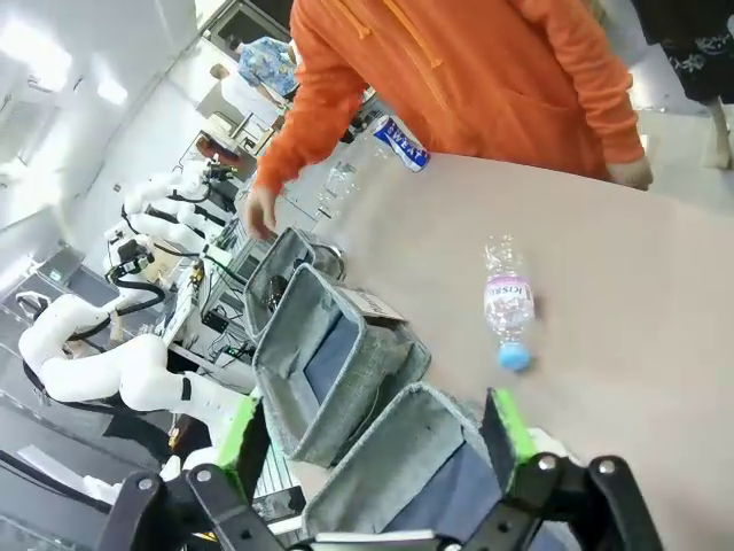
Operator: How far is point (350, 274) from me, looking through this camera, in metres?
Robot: Approximately 0.825 m.
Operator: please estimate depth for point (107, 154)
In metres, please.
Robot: 4.601 m from the camera.
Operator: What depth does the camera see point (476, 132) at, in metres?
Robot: Its depth is about 0.707 m.
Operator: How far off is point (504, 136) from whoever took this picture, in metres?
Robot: Point (504, 136) sits about 0.678 m away.
